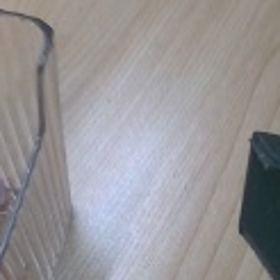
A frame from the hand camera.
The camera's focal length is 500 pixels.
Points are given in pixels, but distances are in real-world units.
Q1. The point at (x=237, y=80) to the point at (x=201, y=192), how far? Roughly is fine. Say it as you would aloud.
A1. sixty-five millimetres

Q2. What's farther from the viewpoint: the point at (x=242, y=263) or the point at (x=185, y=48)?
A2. the point at (x=185, y=48)

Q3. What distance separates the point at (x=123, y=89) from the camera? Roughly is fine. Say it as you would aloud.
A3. two hundred fifty-three millimetres

